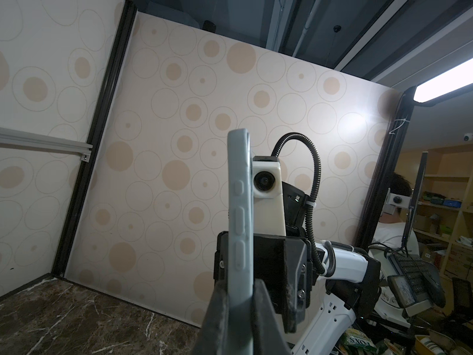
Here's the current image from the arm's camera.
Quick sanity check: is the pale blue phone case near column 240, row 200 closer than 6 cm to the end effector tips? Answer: Yes
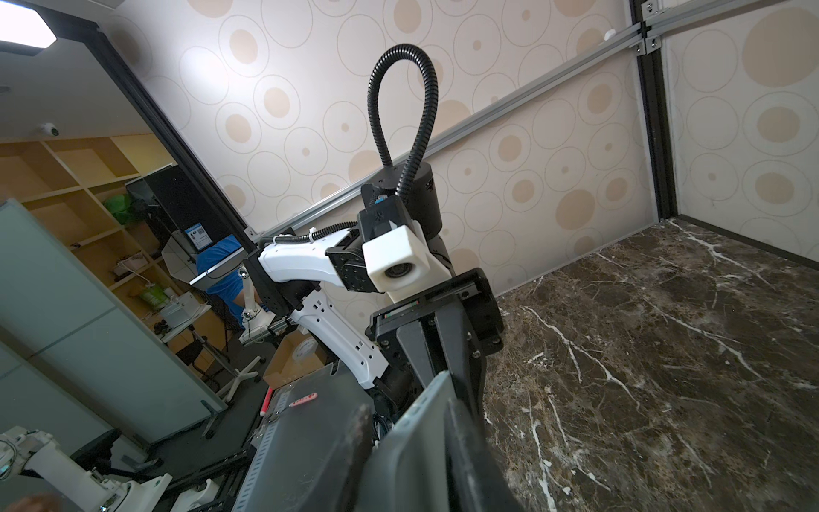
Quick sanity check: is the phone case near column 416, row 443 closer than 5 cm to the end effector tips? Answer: Yes
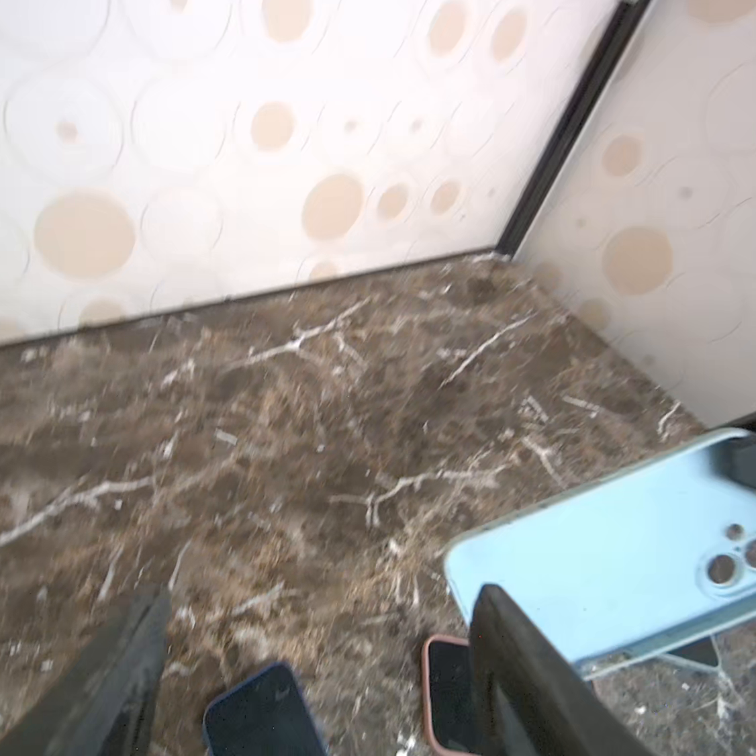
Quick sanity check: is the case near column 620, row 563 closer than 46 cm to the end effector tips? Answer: Yes
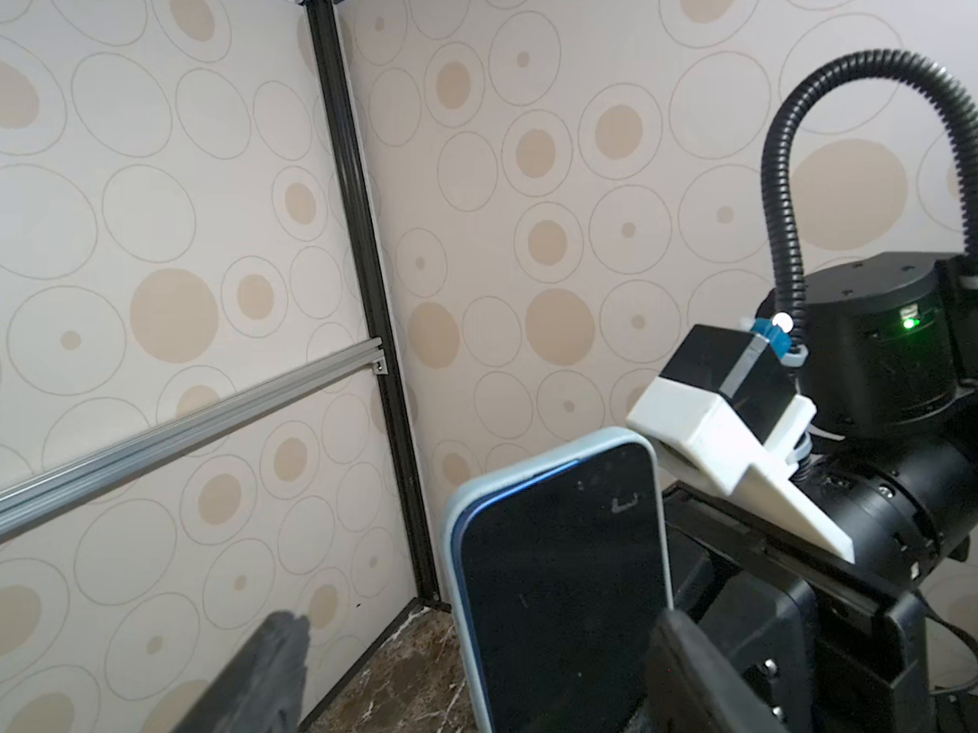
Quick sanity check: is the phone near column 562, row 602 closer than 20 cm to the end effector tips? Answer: Yes
